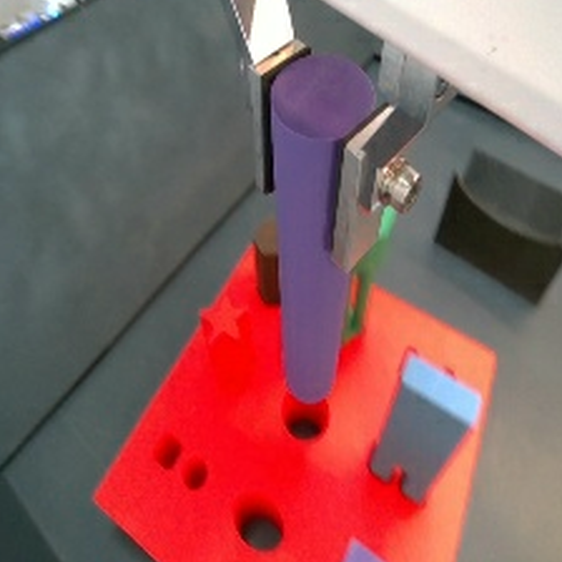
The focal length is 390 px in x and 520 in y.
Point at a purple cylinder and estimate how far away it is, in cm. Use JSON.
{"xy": [317, 101], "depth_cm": 12.7}
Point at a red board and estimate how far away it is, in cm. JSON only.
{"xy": [209, 452], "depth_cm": 29.0}
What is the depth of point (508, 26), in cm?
6.3
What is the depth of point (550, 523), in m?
0.312
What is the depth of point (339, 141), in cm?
12.1
